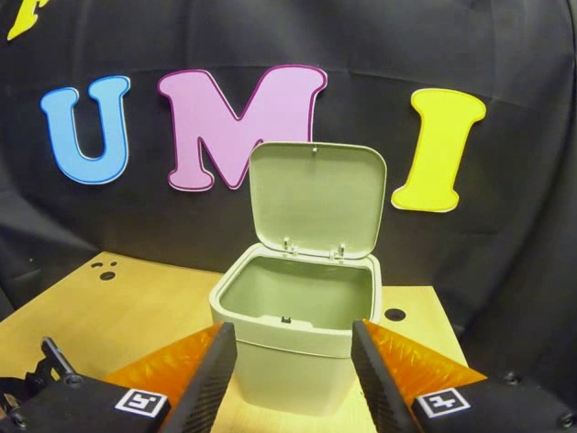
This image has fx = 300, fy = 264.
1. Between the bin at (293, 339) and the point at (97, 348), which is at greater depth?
the point at (97, 348)
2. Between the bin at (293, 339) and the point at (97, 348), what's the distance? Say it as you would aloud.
five hundred seventeen millimetres
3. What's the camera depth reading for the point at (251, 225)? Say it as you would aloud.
six hundred eighty-three millimetres
